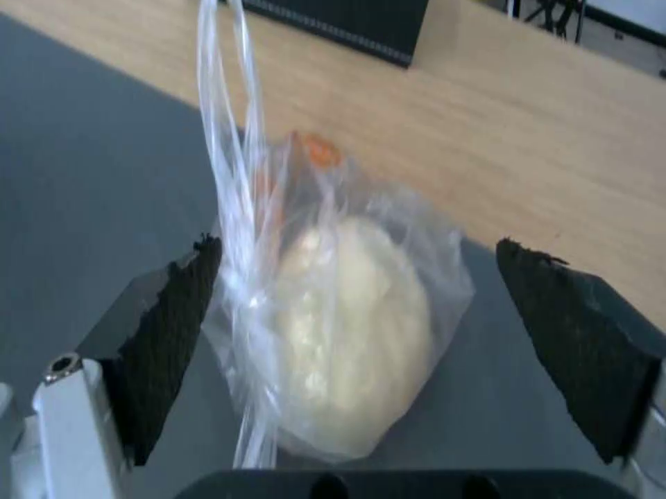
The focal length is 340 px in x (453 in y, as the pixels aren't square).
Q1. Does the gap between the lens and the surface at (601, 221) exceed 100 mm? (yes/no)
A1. yes

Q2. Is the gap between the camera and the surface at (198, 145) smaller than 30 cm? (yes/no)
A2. yes

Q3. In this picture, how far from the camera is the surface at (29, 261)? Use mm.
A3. approx. 171 mm

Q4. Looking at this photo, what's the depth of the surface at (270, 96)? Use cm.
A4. approx. 24.3 cm

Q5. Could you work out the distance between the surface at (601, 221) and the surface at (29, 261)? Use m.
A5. approx. 0.356 m

